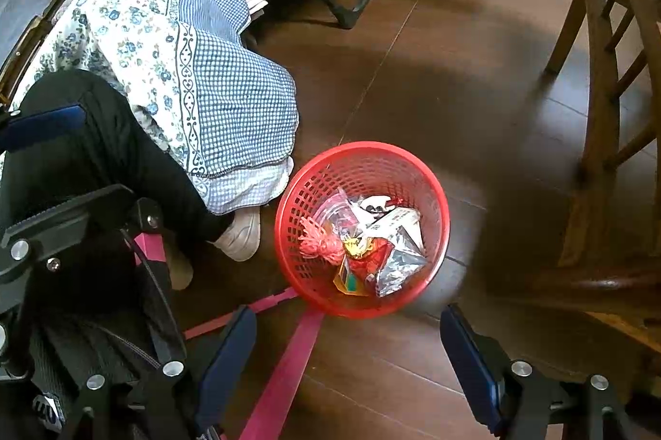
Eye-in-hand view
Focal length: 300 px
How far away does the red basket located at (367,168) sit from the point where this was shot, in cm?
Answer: Roughly 39.8 cm.
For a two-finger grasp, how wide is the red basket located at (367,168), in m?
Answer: Roughly 0.204 m.
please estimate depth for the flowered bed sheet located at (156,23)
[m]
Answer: Roughly 0.196 m.
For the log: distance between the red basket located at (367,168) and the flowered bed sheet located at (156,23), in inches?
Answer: Roughly 12.8 in.
